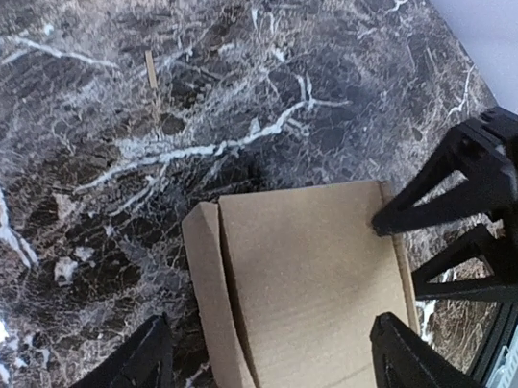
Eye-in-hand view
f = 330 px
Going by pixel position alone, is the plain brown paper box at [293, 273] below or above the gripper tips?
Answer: above
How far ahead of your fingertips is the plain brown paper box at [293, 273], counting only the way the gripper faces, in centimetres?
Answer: 4.8
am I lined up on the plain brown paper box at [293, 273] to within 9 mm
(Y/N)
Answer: N
